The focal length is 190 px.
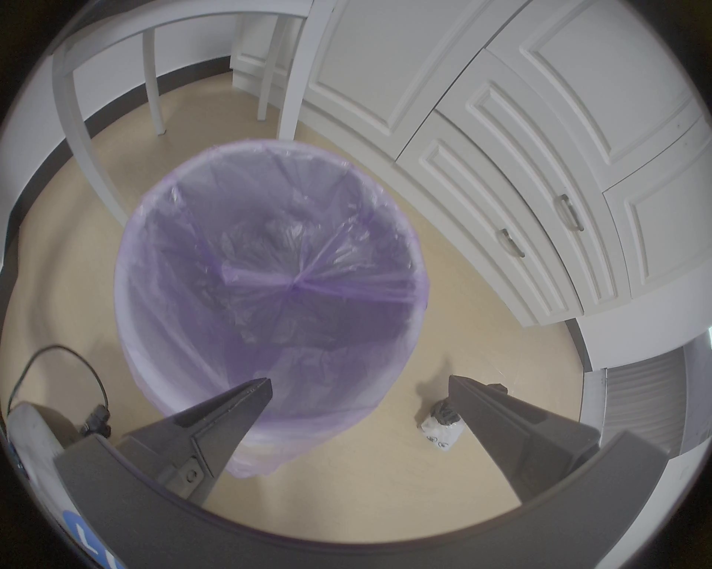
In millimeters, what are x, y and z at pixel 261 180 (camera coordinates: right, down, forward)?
(-88, -97, 155)

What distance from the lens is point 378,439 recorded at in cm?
31.3

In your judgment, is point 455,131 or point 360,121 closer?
point 455,131

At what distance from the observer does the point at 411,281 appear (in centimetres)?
15.5

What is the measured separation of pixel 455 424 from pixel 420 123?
66.7 centimetres

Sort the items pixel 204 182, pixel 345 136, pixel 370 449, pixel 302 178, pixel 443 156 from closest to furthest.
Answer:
pixel 204 182 < pixel 302 178 < pixel 370 449 < pixel 443 156 < pixel 345 136

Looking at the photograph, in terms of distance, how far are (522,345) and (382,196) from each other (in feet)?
2.757

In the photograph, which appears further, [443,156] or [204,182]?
[443,156]

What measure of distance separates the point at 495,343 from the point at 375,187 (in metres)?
0.634

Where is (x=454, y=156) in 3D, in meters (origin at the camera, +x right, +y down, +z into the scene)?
(0.241, -0.314, 0.387)

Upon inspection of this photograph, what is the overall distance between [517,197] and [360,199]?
451mm

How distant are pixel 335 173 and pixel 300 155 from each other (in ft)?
0.122

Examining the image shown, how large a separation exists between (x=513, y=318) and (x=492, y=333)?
19.0 centimetres

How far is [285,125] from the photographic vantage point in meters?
0.233

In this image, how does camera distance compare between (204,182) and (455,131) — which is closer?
(204,182)

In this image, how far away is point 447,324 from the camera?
1.552ft

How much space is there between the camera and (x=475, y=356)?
0.481 m

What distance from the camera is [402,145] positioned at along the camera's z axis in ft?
1.426

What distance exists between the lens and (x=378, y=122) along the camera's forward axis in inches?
16.41

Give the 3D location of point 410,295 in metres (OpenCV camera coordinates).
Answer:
(0.044, 0.009, 0.152)

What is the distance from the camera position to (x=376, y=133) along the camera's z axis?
44.3cm

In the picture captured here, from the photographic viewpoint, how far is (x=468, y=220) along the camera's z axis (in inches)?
19.20

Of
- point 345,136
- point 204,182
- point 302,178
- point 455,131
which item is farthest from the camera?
point 345,136
